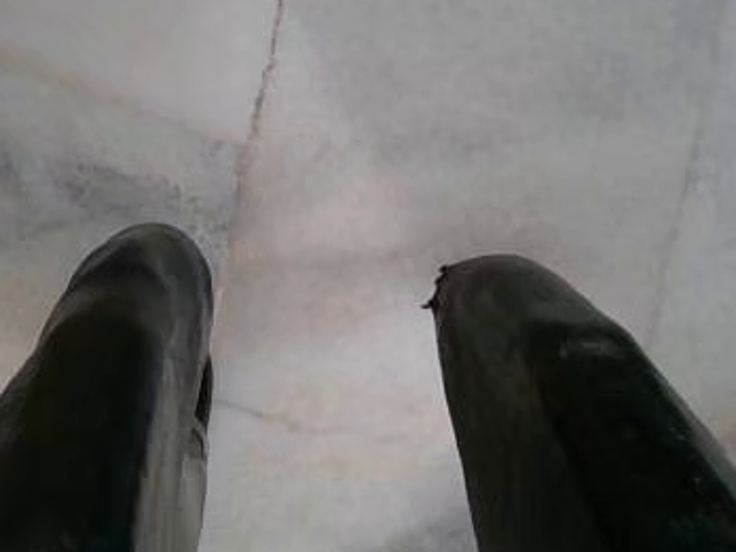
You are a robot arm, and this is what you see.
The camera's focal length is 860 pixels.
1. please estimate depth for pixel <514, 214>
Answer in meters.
Looks like 0.66 meters.
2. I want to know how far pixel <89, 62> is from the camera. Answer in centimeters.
Approximately 60 centimeters.
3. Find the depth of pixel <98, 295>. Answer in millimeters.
It's roughly 70 millimeters from the lens.
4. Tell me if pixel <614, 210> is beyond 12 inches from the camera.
Yes.
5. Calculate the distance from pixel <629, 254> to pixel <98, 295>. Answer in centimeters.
Around 65 centimeters.
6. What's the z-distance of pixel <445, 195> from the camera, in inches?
26 inches, roughly.
